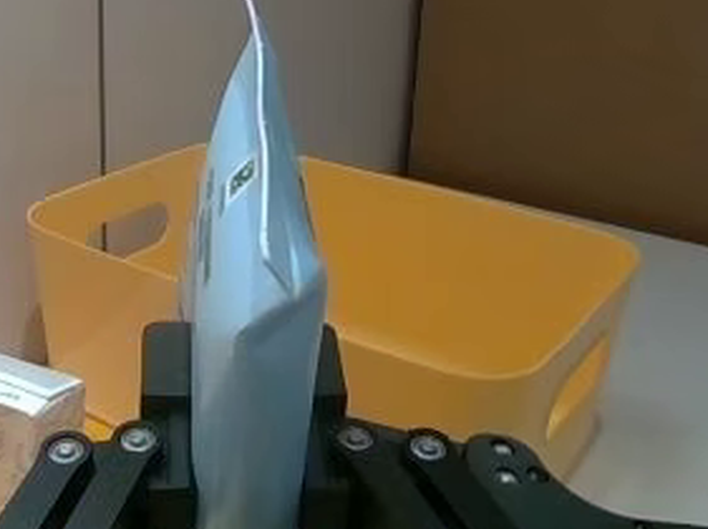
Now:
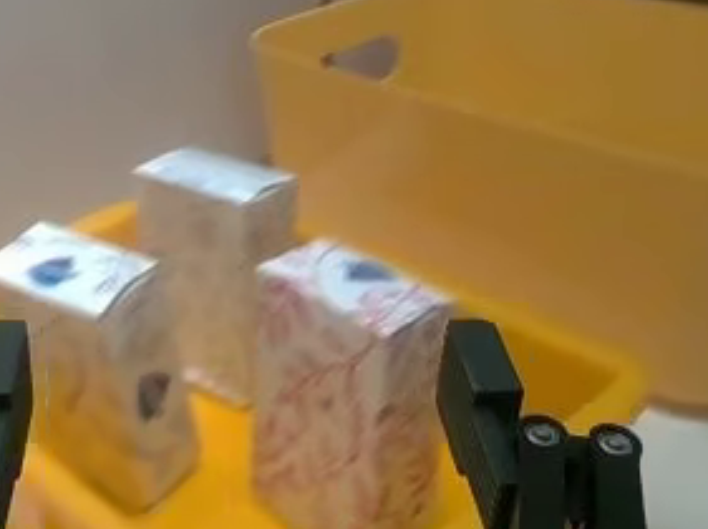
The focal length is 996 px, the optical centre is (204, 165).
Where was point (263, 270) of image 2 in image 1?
hidden
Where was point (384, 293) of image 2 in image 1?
hidden
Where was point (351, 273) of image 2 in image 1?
hidden
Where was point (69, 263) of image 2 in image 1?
out of view
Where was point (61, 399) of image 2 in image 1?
out of view
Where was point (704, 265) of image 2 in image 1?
hidden
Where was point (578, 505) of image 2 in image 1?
on the gripper
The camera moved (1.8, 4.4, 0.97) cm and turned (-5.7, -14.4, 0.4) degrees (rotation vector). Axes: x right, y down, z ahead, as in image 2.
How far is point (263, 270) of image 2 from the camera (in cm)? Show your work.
Match in image 1: hidden, so can't triangulate
Depth by eye ≈ 34.2 cm
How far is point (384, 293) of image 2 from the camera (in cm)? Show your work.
Match in image 1: hidden, so can't triangulate
Depth by eye ≈ 32.3 cm
